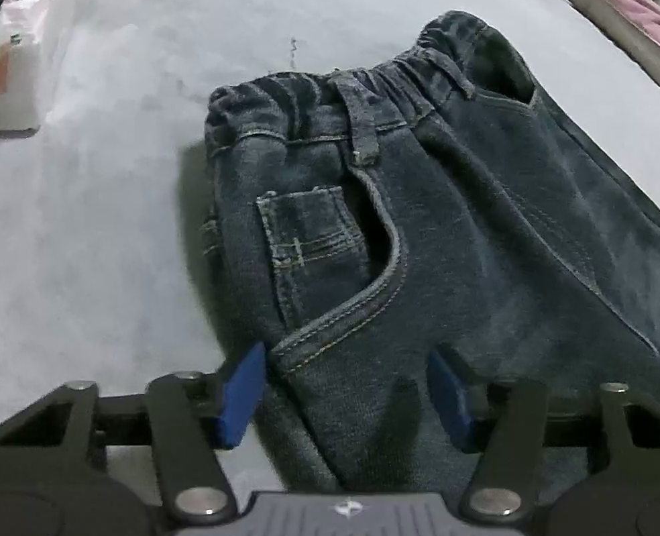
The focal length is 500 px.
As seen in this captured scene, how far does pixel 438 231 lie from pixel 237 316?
9.5cm

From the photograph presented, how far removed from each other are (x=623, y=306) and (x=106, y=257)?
0.26 meters

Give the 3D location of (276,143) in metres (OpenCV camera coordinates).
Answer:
(-0.020, -0.045, 0.180)

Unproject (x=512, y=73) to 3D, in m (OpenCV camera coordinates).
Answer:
(0.133, -0.140, 0.326)

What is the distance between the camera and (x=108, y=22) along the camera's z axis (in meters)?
0.24

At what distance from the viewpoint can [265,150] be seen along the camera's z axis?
0.18m

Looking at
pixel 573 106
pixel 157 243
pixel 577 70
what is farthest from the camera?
pixel 577 70

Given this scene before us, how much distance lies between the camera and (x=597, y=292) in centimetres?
24.1

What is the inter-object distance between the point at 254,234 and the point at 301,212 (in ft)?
0.07

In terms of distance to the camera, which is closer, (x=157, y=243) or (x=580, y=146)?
(x=157, y=243)

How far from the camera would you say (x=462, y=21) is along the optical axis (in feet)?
1.01

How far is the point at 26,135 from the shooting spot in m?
0.18

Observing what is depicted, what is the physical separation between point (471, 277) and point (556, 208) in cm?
9.8

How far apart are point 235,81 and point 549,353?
211mm

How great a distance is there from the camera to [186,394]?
0.10m

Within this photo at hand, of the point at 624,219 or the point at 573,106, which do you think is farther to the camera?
the point at 573,106

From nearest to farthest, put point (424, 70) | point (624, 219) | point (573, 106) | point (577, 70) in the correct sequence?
1. point (424, 70)
2. point (624, 219)
3. point (573, 106)
4. point (577, 70)

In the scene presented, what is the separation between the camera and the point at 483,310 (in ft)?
0.68

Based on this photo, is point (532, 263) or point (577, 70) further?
point (577, 70)

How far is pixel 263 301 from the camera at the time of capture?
0.527 feet

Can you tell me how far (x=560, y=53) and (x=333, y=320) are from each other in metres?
0.55

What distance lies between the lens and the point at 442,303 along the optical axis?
19.5 cm

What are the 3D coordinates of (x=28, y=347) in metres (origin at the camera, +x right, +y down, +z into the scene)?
(-0.101, 0.028, 0.144)
